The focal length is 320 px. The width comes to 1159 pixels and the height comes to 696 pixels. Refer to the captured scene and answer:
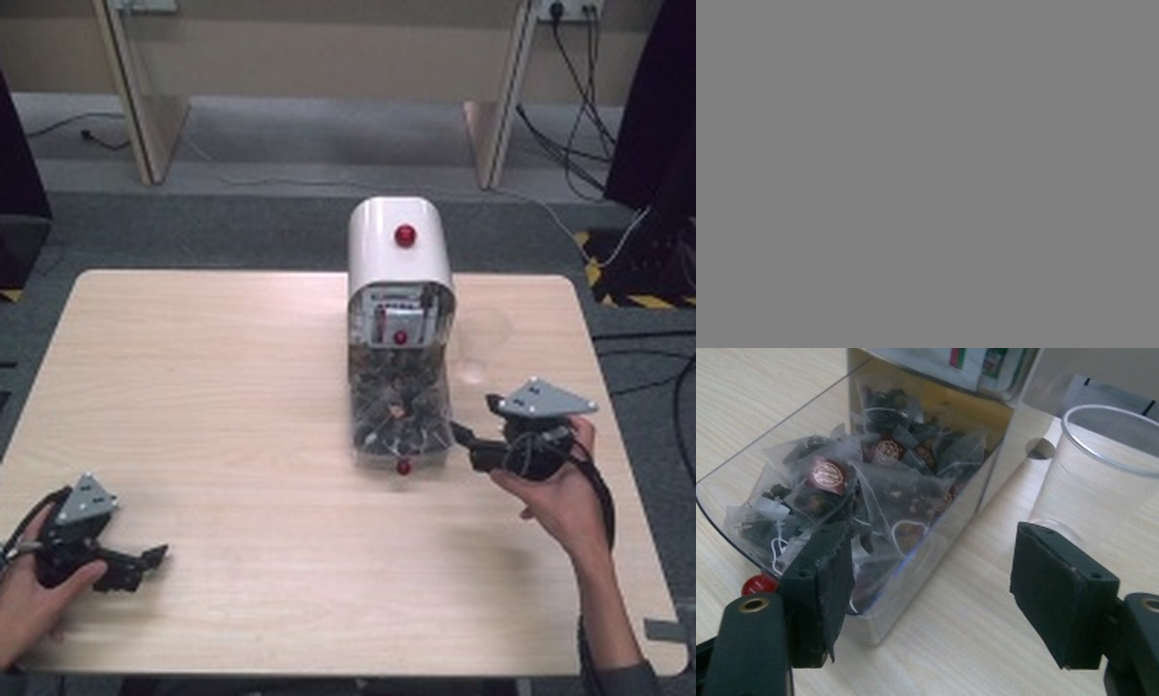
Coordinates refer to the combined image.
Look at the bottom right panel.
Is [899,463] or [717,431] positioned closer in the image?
[899,463]

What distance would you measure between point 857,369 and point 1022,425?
11.7 cm

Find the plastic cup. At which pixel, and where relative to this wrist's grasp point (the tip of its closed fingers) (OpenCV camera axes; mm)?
[1105,470], offset (94, -34, 61)

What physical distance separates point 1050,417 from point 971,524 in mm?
133

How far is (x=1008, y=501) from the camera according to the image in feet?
0.902

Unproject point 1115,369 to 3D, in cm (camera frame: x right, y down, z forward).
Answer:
(73.5, -60.2, 128.9)

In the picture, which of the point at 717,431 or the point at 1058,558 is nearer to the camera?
the point at 1058,558

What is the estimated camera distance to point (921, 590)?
206mm

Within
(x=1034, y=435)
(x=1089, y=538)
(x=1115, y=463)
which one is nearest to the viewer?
(x=1115, y=463)

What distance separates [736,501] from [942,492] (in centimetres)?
12.3

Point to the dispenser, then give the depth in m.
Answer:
(938, 457), 0.215 m

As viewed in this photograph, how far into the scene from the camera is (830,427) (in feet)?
0.704

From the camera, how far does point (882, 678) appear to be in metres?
0.168

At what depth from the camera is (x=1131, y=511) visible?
0.643 ft

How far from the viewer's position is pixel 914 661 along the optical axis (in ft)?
0.577

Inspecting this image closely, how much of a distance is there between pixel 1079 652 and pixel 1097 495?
0.135 m

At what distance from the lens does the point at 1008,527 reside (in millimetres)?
255

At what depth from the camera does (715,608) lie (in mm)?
178

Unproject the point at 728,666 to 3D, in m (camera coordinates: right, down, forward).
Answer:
(-0.031, 0.023, 0.047)
